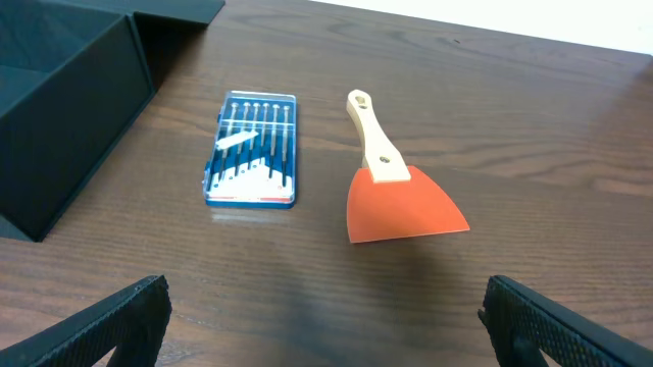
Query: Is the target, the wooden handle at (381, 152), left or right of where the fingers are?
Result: Right.
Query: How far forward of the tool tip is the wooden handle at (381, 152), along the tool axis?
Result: Roughly 8.3 inches.
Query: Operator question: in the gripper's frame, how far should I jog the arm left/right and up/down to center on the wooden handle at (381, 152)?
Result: 2.0 inches right, then 1.1 inches down.
